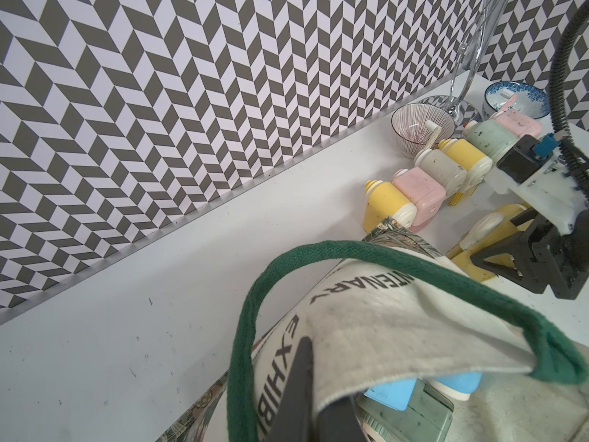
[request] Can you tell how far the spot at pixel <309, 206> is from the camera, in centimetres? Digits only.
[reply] 51.0
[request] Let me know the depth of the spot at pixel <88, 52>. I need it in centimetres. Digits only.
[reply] 28.8
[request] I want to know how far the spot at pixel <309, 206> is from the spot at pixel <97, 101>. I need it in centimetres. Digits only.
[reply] 36.2
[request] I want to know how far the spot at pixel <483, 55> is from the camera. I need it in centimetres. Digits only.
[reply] 70.4
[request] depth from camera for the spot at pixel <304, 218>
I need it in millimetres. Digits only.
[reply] 492
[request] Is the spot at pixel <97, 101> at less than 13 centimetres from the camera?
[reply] no
